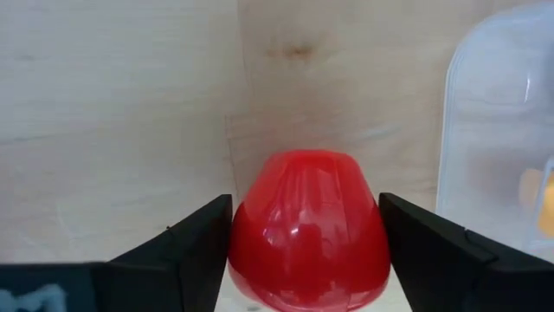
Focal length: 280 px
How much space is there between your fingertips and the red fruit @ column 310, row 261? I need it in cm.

3.4 cm

